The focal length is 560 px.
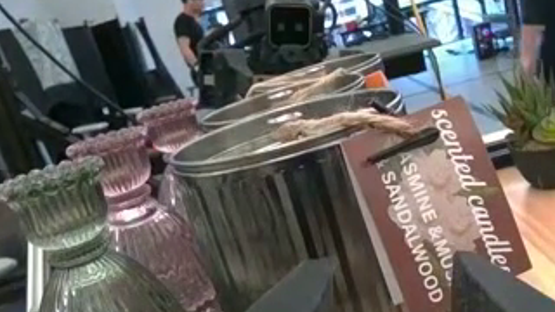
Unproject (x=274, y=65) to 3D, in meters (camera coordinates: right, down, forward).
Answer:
(0.000, -0.092, 0.578)

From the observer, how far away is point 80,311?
0.708 feet

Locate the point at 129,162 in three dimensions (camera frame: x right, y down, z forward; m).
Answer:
(-0.073, 0.003, 0.293)

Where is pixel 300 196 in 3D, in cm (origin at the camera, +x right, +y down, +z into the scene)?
(0.8, 1.3, 17.0)

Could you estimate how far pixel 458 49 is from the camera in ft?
14.01

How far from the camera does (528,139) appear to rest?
641 mm

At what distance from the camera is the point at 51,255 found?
0.21 m

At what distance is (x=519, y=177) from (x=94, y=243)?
60.5 centimetres

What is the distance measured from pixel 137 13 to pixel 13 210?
4.41 metres

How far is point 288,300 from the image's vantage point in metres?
0.08

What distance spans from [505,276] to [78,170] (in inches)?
6.86

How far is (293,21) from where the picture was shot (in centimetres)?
58.2

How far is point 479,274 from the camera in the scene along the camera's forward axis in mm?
88

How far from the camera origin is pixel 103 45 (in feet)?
14.20

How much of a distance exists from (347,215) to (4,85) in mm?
696

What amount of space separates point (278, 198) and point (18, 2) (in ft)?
15.30

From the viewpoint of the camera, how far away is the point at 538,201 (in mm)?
604
